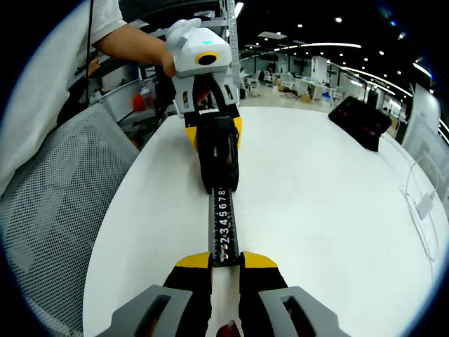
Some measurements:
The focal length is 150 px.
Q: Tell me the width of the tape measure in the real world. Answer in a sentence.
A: To grasp the tape measure, the gripper must open about 2.1 centimetres.
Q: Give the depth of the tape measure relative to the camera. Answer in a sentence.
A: Relative to the camera, the tape measure sits at a depth of 11.8 centimetres.
